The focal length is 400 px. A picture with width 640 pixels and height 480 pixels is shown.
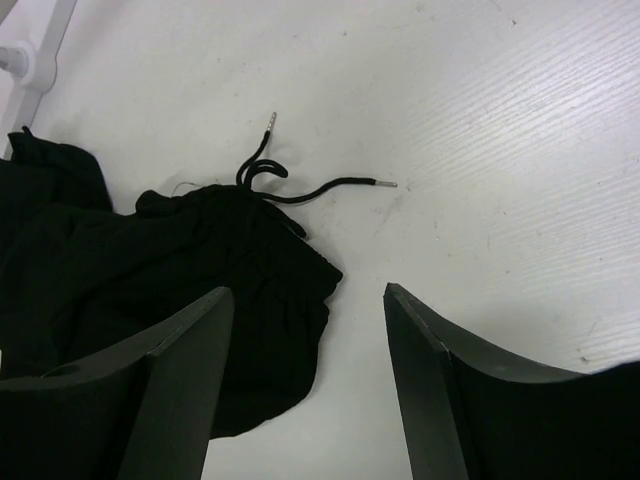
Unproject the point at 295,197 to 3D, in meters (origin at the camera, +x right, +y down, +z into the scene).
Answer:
(-0.023, -0.035, 0.342)

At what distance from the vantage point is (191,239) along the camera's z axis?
1.153 feet

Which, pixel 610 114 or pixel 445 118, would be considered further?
pixel 445 118

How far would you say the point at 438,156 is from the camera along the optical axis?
0.942ft

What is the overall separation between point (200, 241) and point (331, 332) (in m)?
0.141

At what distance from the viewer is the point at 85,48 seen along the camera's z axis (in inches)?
18.35

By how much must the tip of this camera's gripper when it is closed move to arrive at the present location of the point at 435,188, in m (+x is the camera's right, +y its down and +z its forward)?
(0.089, -0.055, 0.140)

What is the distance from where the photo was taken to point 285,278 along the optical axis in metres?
0.327

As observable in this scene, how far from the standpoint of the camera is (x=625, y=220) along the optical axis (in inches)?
9.37

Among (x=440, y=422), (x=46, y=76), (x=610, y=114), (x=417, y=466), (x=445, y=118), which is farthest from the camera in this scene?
(x=46, y=76)

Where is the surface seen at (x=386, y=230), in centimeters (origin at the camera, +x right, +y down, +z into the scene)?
(5.1, -0.5, 30.9)

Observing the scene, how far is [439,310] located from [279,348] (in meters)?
0.139

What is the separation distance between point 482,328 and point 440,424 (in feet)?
0.726

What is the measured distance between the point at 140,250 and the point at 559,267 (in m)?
0.328

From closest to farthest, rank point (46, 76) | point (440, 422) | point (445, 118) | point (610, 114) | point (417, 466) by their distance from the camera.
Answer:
point (440, 422) → point (417, 466) → point (610, 114) → point (445, 118) → point (46, 76)

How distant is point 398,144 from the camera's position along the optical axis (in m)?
0.300

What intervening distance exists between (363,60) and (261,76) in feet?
0.323

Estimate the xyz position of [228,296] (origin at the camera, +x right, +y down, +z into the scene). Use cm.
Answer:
(-3.4, 2.1, 14.2)

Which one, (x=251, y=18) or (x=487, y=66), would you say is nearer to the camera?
(x=487, y=66)

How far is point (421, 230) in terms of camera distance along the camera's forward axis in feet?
0.972

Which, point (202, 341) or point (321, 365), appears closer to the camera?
point (202, 341)

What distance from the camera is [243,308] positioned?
1.115 ft

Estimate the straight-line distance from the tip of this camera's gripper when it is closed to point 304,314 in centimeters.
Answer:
18.4

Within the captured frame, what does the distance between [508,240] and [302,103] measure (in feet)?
0.653

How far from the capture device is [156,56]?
413mm

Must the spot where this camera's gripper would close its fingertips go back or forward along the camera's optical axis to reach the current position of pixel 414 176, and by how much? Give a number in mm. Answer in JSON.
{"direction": "forward", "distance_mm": 147}

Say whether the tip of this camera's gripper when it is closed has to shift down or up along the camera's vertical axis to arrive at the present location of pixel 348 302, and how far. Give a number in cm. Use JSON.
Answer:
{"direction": "down", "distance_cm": 3.5}
